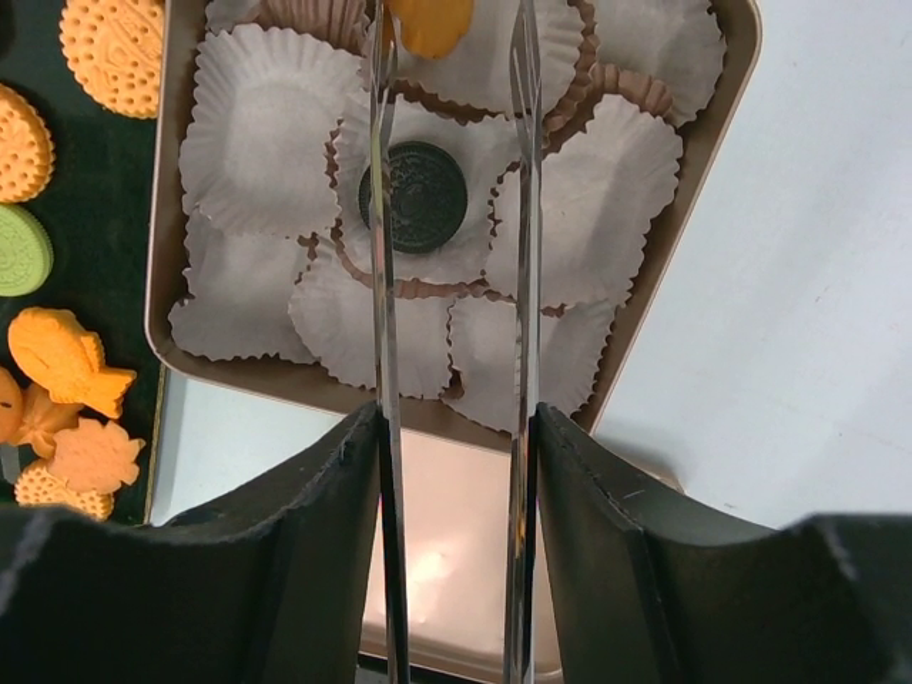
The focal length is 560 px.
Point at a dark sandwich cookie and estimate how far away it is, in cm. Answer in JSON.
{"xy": [413, 197], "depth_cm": 23.4}
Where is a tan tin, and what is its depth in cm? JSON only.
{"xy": [160, 214], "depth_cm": 20.3}
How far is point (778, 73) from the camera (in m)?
0.23
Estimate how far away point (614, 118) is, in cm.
21.9
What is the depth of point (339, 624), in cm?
9.5
